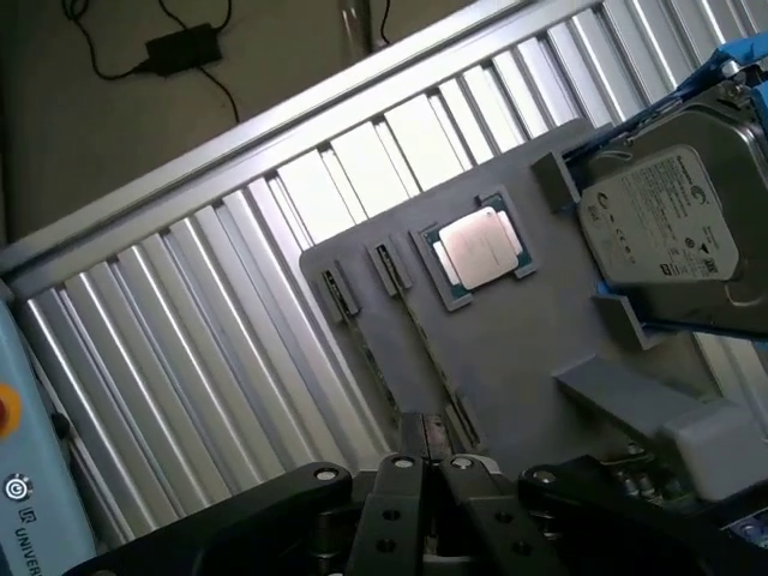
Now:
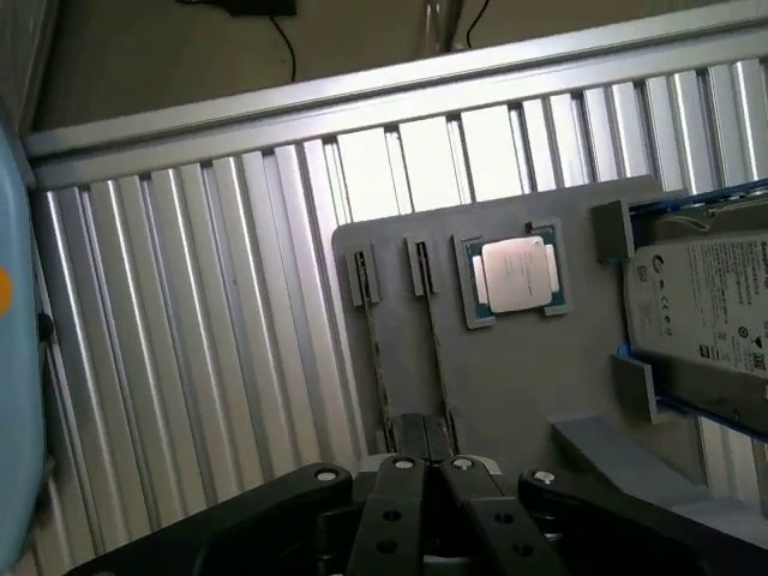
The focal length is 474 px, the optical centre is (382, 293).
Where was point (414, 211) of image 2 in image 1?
[368, 218]
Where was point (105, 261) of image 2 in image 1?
[99, 348]
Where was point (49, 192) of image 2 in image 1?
[29, 300]
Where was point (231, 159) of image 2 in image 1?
[185, 220]
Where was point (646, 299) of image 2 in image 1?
[604, 235]
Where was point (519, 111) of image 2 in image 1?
[438, 95]
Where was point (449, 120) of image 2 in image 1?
[376, 123]
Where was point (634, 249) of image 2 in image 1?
[578, 192]
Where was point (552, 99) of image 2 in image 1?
[465, 74]
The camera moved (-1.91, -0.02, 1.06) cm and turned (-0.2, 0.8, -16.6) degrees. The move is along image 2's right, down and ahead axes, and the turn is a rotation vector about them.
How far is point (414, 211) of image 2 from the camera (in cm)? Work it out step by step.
In image 1: (368, 218)
Lens distortion: small
Without the rotation = (368, 218) rotated by (0.2, -0.8, 16.6) degrees = (384, 214)
Shift in x = 384 - 414 = -30 px
Pixels from centre = 384 - 382 = 2 px
Depth = (focal length × move right - pixels from centre × move ahead) / shift = (474 × (-1.91) - 2 × 1.06) / (-30) = (-905.34 - 2.12) / (-30) = -907.46 / (-30) = 30.2 cm
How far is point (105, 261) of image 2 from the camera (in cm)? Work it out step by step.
In image 1: (99, 348)
Lens distortion: small
Without the rotation = (99, 348) rotated by (0.2, -0.8, 16.6) degrees = (86, 262)
Shift in x = 86 - 105 = -19 px
Pixels from centre = 86 - 382 = -296 px
Depth = (focal length × move right - pixels from centre × move ahead) / shift = (474 × (-1.91) - (-296) × 1.06) / (-19) = (-905.34 - (-313.76)) / (-19) = -591.58 / (-19) = 31.1 cm
